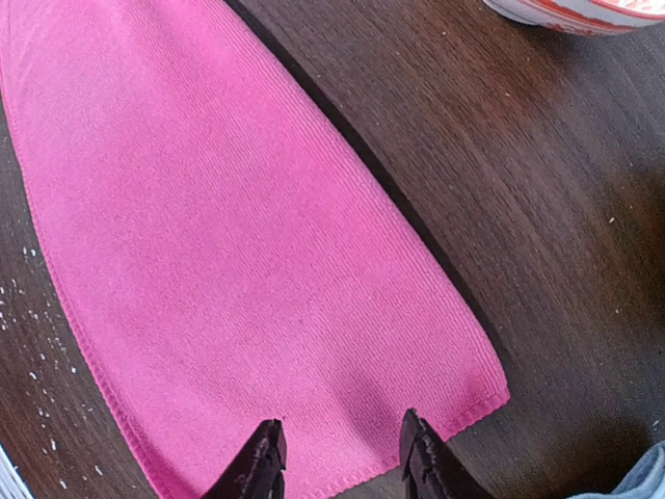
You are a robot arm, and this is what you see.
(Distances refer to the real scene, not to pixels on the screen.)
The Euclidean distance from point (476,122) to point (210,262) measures 11 cm.
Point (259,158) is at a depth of 13 cm.
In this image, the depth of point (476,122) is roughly 12 cm.
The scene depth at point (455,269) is 12 cm.
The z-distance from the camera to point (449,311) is 12 cm.
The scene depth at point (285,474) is 12 cm.
